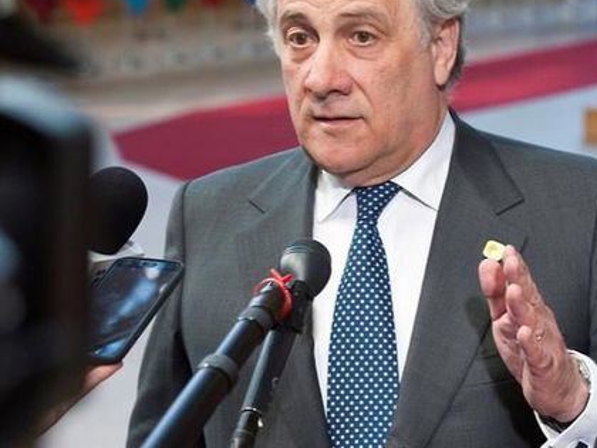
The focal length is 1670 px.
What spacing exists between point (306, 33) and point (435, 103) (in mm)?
218

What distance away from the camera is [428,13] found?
7.30 feet

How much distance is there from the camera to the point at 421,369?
209 centimetres

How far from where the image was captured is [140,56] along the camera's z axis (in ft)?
47.8

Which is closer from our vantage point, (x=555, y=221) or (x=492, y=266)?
(x=492, y=266)

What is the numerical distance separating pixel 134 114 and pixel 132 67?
2.59 meters

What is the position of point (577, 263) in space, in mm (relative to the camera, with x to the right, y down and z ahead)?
(367, 52, 2183)

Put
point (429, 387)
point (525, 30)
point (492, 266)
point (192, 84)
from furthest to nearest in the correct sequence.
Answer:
point (525, 30), point (192, 84), point (429, 387), point (492, 266)

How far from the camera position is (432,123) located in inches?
89.8

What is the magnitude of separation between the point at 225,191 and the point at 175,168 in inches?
278

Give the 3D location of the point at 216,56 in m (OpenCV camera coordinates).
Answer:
(-0.73, -1.50, 14.91)

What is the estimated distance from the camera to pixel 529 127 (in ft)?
34.8

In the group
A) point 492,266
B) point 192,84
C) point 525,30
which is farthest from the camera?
point 525,30

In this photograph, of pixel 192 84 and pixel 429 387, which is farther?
pixel 192 84

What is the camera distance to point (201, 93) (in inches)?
506

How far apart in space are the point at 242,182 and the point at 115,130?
8.52m

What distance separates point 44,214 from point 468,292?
5.57 feet

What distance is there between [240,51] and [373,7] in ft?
42.8

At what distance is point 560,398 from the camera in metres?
1.85

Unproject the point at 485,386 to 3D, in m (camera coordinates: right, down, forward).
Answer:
(0.24, 0.21, 2.12)

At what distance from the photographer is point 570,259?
7.18 feet

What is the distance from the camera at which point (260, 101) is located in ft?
40.0

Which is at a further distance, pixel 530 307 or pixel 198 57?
pixel 198 57
